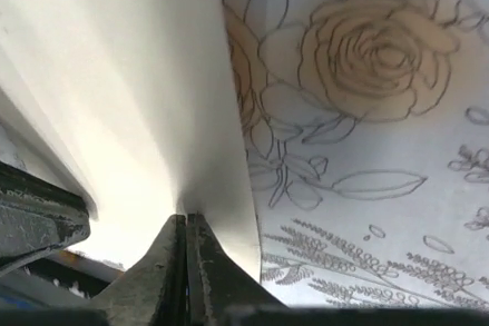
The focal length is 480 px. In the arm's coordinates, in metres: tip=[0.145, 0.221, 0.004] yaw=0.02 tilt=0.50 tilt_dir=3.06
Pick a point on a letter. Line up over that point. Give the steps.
Letter: at (115, 61)
Going straight down, the gripper lands at: (191, 220)
Gap right in the picture ≈ -0.018 m
Gap up in the picture ≈ 0.055 m
Picture right, in the arm's axes = (cos(yaw), sin(yaw)) = (cos(0.02), sin(0.02)) = (1.000, 0.020)
Picture up, in the arm's axes = (-sin(yaw), cos(yaw)) = (-0.020, 1.000)
Move = gap right × picture right + gap up × picture up = -0.018 × (1.000, 0.020) + 0.055 × (-0.020, 1.000) = (-0.019, 0.055) m
Goal = tip + move = (0.145, 0.221) + (-0.019, 0.055) = (0.126, 0.276) m
Length of the move = √((-0.019)² + 0.055²) = 0.058 m
Already lined up (within 0.02 m)? 0.058 ≥ 0.02, so no
